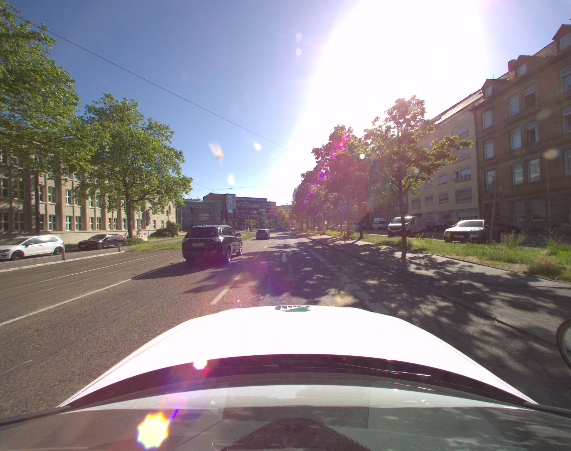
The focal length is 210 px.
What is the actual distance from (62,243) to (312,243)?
21209 mm

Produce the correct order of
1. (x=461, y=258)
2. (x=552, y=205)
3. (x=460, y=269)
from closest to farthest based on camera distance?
1. (x=460, y=269)
2. (x=461, y=258)
3. (x=552, y=205)

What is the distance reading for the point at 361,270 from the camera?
740cm

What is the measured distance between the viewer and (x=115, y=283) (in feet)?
21.6

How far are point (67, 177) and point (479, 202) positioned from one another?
4996 cm

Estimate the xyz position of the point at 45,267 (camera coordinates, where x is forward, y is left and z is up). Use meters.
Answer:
(10.88, 12.45, -2.16)

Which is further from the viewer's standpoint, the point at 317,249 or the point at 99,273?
the point at 317,249

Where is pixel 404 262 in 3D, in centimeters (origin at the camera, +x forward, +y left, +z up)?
(813, -439, -144)

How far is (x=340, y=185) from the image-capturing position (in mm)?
21588

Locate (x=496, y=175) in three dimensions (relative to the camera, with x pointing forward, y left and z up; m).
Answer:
(23.58, -22.86, 5.29)

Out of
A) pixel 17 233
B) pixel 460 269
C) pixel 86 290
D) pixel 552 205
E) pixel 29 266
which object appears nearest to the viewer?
pixel 86 290

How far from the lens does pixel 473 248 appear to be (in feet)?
31.3

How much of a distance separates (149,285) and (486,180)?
33485mm

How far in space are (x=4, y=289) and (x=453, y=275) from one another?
526 inches

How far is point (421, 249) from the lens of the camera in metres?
10.7

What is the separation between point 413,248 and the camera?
11117 mm

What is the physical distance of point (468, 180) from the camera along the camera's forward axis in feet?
88.6

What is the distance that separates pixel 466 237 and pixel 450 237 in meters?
0.74

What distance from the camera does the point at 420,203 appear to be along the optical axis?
3641 cm

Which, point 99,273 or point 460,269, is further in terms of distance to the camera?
point 99,273

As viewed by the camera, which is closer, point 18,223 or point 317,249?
point 317,249

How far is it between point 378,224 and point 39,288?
45165 mm

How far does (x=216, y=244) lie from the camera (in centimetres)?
803
